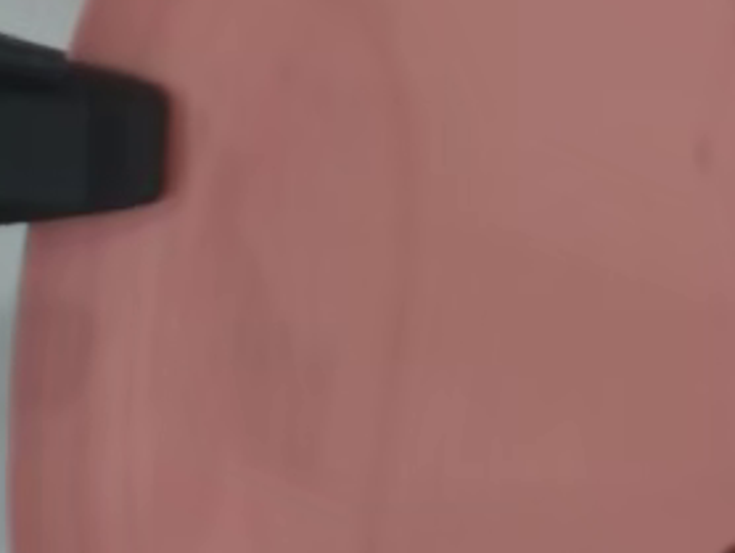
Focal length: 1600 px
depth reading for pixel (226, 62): 30.6 centimeters
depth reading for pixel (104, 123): 30.2 centimeters
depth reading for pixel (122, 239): 32.7 centimeters
